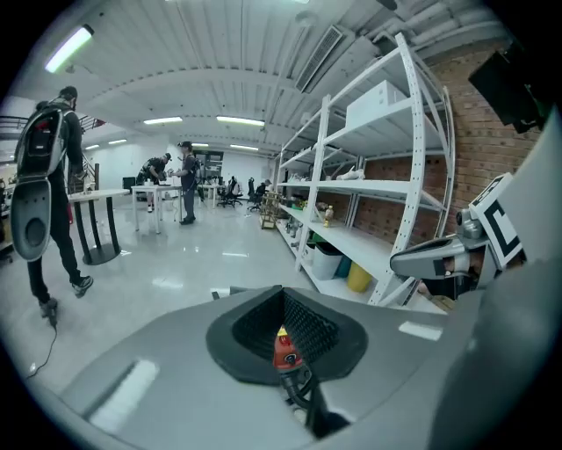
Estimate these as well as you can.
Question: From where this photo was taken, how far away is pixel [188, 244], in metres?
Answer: 1.68

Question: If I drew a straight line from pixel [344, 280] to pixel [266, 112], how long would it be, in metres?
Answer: 4.06

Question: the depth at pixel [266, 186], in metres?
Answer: 4.67

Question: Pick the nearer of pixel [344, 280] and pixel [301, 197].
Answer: pixel [344, 280]

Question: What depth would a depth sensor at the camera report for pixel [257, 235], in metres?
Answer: 2.45

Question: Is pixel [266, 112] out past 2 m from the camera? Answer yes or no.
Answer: Yes.

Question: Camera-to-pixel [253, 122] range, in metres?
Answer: 2.83

